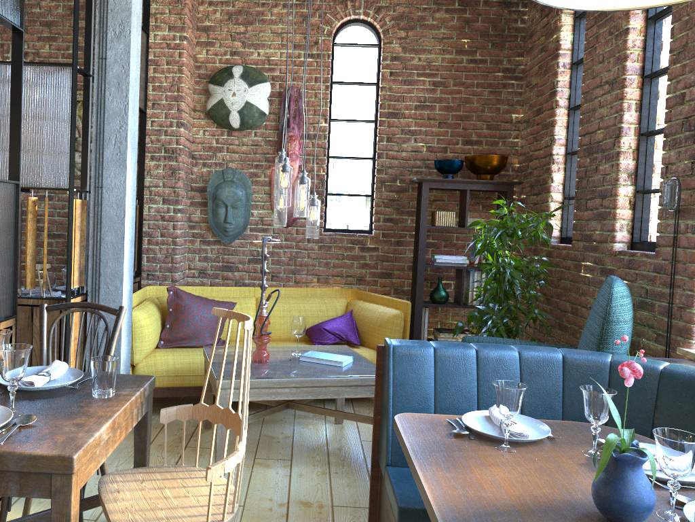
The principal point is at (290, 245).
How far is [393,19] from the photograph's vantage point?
4.86 meters

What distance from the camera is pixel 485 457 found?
5.56 feet

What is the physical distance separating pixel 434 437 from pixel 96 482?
1833mm

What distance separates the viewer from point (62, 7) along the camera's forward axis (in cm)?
495

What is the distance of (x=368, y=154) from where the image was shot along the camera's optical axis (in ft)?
16.5

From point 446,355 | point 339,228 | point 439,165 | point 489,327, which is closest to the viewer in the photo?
point 446,355

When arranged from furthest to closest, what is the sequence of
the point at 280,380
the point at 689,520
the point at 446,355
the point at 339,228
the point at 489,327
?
1. the point at 339,228
2. the point at 489,327
3. the point at 280,380
4. the point at 446,355
5. the point at 689,520

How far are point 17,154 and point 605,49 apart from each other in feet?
10.6

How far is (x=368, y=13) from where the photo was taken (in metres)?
4.86

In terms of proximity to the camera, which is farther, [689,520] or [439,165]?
[439,165]

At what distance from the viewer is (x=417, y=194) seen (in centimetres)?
480

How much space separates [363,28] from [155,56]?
1.74m

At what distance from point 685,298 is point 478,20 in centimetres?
302

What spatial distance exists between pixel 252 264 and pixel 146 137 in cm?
132

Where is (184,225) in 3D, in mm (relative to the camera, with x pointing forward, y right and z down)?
(4810, -851, -157)

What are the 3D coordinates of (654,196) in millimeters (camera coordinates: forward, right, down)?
(3165, 1925, -258)

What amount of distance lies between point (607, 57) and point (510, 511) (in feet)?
9.80

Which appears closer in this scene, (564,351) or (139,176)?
(564,351)

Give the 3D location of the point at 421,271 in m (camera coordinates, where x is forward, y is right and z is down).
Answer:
(4.59, 1.00, 0.20)

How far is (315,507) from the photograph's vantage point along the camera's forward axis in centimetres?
274

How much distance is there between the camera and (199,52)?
4924 mm

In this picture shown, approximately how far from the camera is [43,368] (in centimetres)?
213
